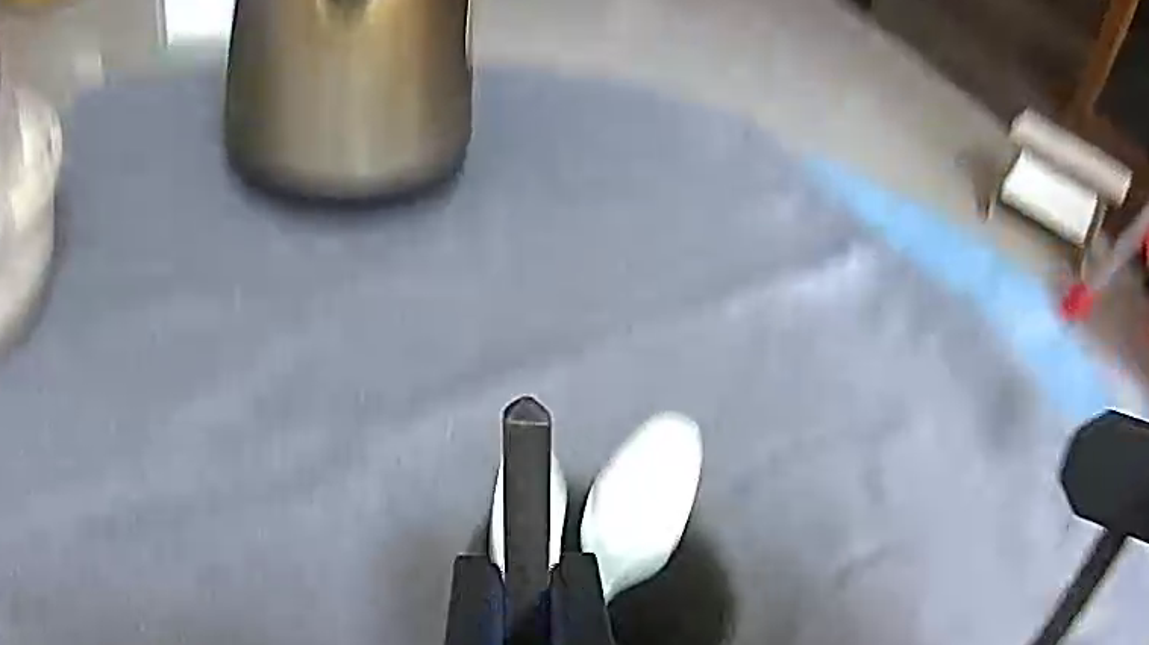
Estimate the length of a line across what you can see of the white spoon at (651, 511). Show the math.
Physical span: about 3.2 cm
Opposite edges: (594, 483), (686, 529)
Span in the image = sqrt((686 - 594)^2 + (529 - 483)^2) = 103 px
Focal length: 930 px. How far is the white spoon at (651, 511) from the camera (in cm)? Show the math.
Depth = focal length * physical span / span in the image = 930 * 3.2 / 103 = 28.9 cm
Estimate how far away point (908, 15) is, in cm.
261.7
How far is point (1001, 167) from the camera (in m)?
2.086
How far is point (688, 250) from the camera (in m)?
0.577
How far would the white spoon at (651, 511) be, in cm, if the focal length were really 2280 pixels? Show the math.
Depth = focal length * physical span / span in the image = 2280 * 3.2 / 103 = 70.8 cm
